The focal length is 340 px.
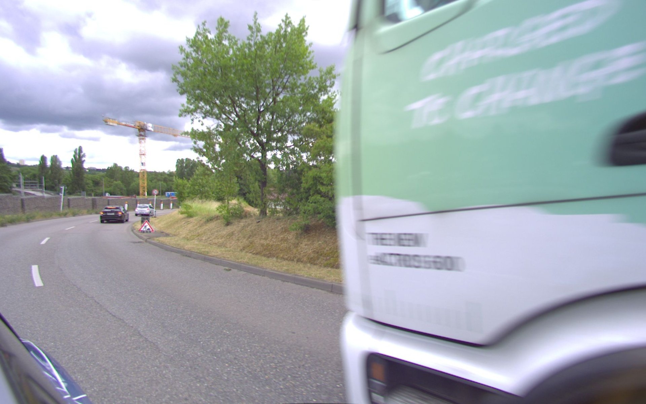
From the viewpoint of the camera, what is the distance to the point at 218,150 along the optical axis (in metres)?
17.5

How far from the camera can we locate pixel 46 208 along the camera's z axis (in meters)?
33.2

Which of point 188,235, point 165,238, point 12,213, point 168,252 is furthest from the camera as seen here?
point 12,213

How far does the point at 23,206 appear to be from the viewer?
28939 millimetres

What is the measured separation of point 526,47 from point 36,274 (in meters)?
10.4

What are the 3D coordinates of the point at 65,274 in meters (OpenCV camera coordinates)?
(-6.05, 1.72, 8.03)

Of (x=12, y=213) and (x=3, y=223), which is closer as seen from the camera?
(x=3, y=223)

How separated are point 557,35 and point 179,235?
56.8 ft

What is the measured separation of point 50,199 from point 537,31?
45158mm

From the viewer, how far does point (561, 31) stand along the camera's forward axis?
1.17 metres

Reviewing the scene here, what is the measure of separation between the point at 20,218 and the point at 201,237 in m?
19.6

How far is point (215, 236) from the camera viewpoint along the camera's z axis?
44.6 ft

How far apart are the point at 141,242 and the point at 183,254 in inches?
235

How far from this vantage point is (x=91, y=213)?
4217 cm

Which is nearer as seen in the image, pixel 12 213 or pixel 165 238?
pixel 165 238

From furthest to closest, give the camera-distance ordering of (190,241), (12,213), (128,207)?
(128,207) > (12,213) > (190,241)

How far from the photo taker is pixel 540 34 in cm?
111

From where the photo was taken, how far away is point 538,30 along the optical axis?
4.04ft

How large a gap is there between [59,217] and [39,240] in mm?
19926

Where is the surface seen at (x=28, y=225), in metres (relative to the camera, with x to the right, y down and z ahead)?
(-22.43, 1.87, 26.04)

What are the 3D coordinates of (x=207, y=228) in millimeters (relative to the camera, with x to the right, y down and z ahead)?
(-5190, 1245, 15762)

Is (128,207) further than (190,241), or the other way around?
(128,207)

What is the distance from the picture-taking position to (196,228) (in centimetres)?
1657
